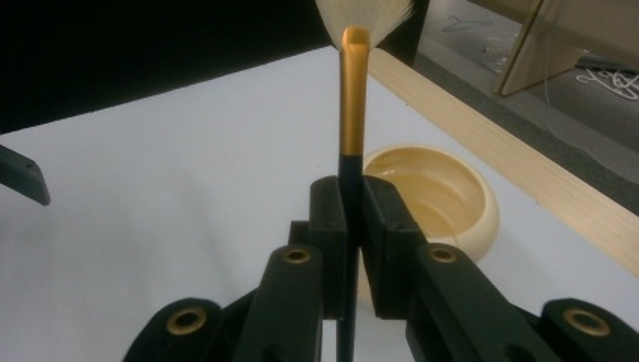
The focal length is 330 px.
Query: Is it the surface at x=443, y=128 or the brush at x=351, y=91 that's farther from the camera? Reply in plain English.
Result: The surface at x=443, y=128 is more distant.
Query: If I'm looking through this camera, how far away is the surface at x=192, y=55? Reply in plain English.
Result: It's about 23.0 in away.
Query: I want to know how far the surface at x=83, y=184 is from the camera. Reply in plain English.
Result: The surface at x=83, y=184 sits about 13.7 in away.
